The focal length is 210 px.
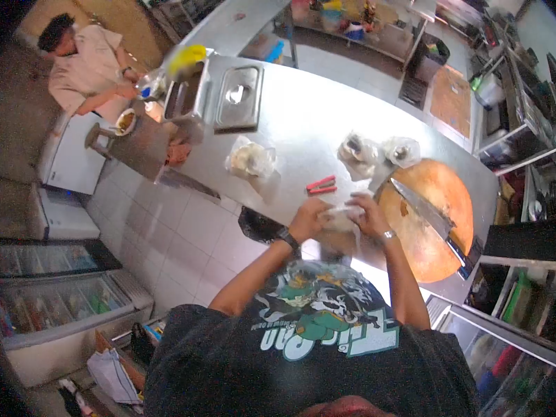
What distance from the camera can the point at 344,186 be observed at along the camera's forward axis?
66.8 centimetres

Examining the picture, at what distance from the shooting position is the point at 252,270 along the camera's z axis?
1.562 ft

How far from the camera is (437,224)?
0.519m

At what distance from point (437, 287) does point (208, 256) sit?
142.0 cm

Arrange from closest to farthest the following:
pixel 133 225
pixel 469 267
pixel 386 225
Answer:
1. pixel 386 225
2. pixel 469 267
3. pixel 133 225

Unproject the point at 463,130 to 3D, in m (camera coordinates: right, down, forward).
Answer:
(1.610, -0.696, 1.238)

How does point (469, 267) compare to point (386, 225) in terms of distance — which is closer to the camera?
point (386, 225)

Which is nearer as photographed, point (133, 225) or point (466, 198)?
point (466, 198)

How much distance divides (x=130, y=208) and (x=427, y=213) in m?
2.122

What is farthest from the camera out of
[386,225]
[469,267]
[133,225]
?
[133,225]

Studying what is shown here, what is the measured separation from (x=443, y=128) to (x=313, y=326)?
1860mm

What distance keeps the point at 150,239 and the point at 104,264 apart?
0.637 m

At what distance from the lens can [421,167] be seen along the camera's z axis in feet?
1.823

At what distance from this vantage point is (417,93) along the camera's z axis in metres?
1.323

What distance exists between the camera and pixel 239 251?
1.428 metres

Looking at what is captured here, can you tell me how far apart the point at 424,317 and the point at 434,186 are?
398mm

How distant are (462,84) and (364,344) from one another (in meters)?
2.499

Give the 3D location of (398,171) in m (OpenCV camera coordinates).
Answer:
(0.364, -0.114, 0.567)

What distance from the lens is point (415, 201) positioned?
21.37 inches

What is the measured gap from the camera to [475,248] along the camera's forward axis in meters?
0.525

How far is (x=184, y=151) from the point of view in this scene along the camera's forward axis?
0.742 m

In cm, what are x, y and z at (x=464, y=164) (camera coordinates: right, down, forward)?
(67.8, -16.3, 54.7)
